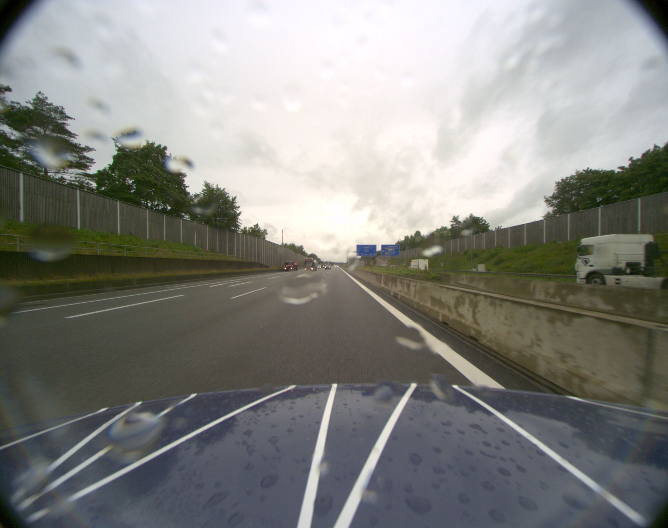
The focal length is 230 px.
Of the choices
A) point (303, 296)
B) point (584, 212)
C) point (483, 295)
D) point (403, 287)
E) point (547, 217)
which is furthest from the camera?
point (547, 217)

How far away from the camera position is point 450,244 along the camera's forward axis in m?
71.8

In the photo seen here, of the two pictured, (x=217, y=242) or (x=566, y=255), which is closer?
(x=566, y=255)

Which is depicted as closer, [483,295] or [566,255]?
[483,295]

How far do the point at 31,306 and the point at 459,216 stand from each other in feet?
268

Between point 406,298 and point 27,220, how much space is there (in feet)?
95.0

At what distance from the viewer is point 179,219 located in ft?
118

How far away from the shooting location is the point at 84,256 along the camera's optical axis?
17543 mm

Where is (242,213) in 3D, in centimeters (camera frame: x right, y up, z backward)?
(-2077, 1180, -5256)

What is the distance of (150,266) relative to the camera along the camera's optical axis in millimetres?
23592

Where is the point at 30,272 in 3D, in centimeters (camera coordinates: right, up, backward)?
(-1870, -39, -1436)

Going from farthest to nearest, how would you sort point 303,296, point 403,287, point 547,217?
point 547,217, point 303,296, point 403,287

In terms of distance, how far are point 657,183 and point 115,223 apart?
195 ft

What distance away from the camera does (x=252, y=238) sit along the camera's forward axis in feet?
190

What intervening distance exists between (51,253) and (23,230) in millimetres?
3528

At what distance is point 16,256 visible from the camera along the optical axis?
13810 millimetres

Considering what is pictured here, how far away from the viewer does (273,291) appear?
1547cm

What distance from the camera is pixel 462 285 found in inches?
493

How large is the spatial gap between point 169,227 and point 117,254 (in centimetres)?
1390

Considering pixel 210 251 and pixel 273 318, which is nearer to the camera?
pixel 273 318

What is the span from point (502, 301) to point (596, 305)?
3293mm

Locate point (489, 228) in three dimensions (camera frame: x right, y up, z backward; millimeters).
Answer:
(39050, 9784, -59465)

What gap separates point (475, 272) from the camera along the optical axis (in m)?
41.8
